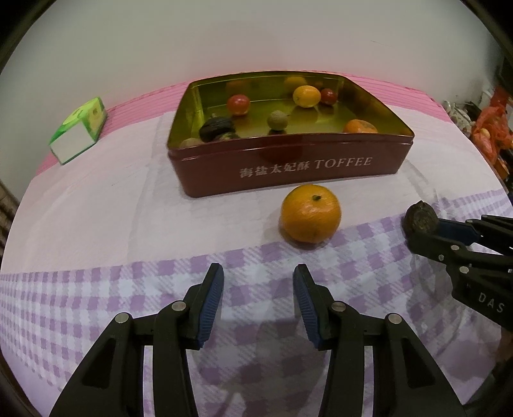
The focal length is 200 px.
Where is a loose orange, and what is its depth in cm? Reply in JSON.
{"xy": [310, 213], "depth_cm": 11.7}
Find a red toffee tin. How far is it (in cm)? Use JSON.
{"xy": [288, 169], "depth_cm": 15.4}
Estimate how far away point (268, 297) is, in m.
0.118
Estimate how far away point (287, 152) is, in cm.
13.9
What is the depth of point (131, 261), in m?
0.132
